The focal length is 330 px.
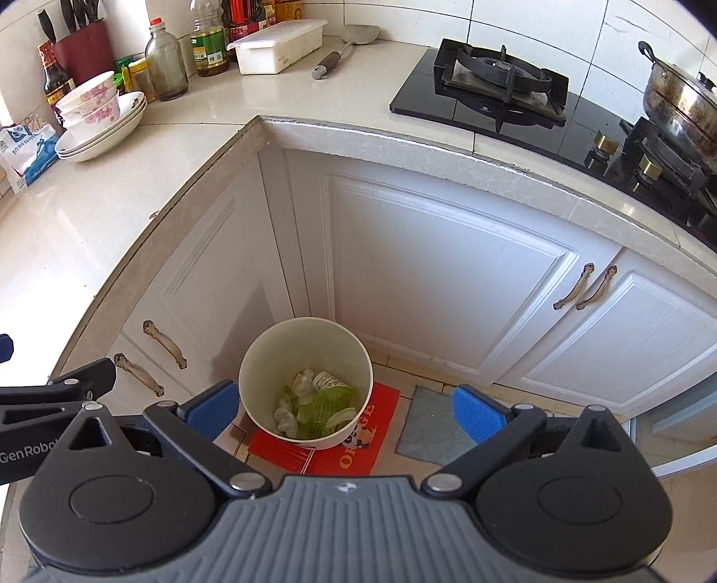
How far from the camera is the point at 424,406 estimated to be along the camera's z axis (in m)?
1.028

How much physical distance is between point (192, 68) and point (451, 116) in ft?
1.890

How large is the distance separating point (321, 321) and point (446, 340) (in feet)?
1.181

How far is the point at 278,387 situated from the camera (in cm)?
78.2

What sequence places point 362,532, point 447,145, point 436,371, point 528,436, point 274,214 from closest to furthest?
point 362,532 → point 528,436 → point 447,145 → point 274,214 → point 436,371

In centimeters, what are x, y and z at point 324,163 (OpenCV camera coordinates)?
(-3.7, -23.9, 51.5)

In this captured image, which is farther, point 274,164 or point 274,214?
point 274,214

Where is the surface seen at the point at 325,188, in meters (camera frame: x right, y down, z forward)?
(-0.037, -0.211, 0.562)

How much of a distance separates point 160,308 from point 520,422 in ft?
1.497

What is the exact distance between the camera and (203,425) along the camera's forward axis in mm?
97

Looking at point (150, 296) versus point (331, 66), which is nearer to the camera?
point (150, 296)

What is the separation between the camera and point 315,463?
0.772m

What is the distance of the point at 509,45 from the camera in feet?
1.846

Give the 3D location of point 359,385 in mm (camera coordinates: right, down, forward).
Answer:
(27, 166, 724)

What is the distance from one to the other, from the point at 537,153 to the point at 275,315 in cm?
71.3

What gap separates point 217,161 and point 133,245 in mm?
155

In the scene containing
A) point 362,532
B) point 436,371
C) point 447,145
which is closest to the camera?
point 362,532

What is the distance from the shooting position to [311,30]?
0.531 m

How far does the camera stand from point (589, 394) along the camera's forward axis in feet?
2.668

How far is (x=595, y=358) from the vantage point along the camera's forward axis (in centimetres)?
66.4

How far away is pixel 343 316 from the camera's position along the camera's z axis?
0.923 m

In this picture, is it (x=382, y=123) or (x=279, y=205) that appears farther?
(x=279, y=205)

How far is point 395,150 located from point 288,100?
19.1 centimetres
